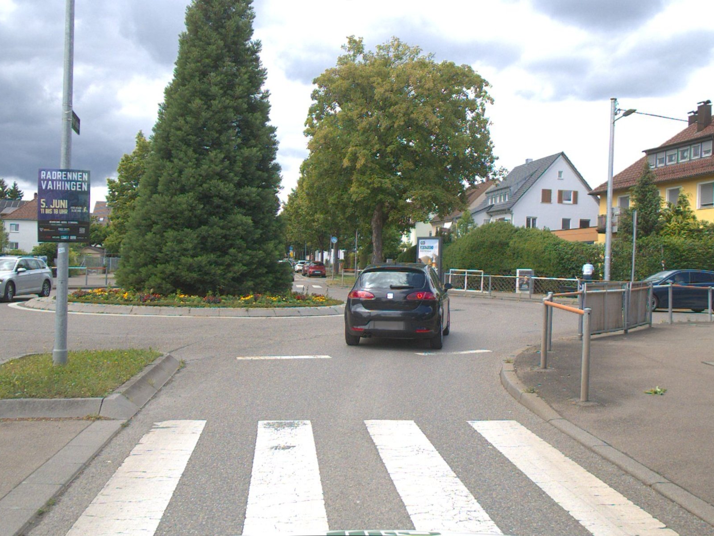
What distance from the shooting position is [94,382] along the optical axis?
25.5 feet

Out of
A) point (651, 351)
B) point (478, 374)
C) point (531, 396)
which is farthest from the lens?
point (651, 351)

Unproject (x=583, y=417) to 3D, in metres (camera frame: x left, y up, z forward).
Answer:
(-2.19, -1.38, 7.00)

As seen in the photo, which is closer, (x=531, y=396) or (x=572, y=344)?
(x=531, y=396)

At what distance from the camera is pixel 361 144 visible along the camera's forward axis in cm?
4237

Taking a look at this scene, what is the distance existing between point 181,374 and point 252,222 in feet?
42.4

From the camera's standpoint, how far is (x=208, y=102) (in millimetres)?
22938

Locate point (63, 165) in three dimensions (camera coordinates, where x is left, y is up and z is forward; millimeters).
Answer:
(3504, 1162, 8544)

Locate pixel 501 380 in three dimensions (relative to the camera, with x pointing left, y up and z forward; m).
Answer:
(-1.89, -1.40, 9.47)

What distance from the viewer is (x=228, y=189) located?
21925 millimetres

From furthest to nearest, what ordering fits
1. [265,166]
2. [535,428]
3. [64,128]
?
1. [265,166]
2. [64,128]
3. [535,428]

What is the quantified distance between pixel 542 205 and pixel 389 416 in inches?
2678

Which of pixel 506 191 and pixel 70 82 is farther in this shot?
pixel 506 191

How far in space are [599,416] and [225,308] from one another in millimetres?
13797

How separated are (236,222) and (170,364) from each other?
1252 cm

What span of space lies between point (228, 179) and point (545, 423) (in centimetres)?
1708

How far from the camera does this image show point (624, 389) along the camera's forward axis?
321 inches

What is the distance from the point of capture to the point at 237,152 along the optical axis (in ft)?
74.6

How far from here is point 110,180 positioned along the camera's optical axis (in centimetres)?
4912

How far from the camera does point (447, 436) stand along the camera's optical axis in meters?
6.47

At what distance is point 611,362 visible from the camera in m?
10.3

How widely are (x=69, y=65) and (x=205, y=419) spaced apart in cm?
449

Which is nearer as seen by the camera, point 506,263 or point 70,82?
point 70,82
